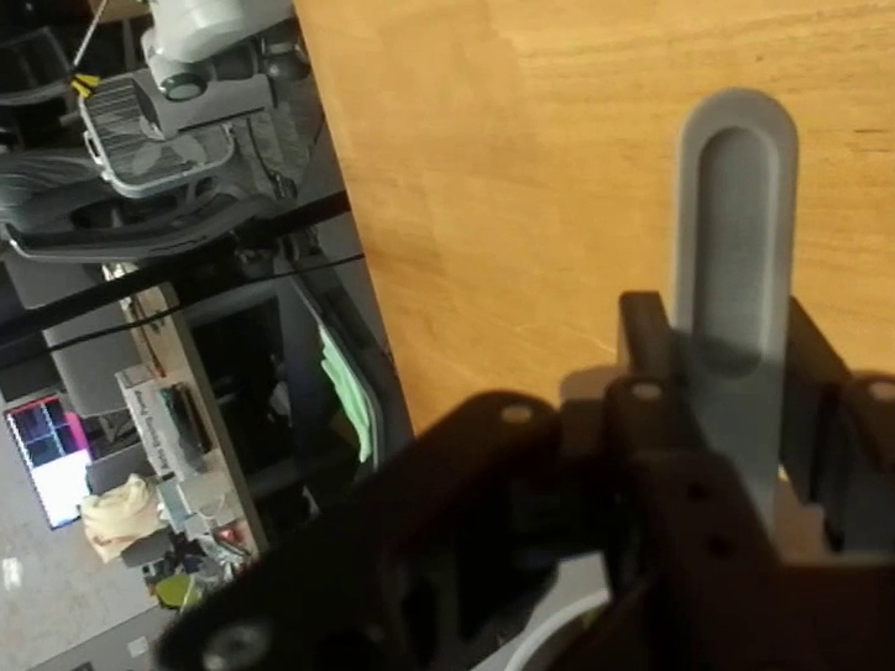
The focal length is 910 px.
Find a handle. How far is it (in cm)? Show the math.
Position in the image: (739, 198)
Endpoints: (674, 304), (789, 308)
Apparent size = √((789 - 674)² + (308 - 304)²) = 115 px
Real size ≈ 1.9 cm
Depth = focal length · real size / apparent size = 910 · 1.9 / 115 = 15.0 cm
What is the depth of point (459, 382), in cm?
64.6
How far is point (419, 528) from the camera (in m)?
0.098
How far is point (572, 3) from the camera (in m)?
0.385
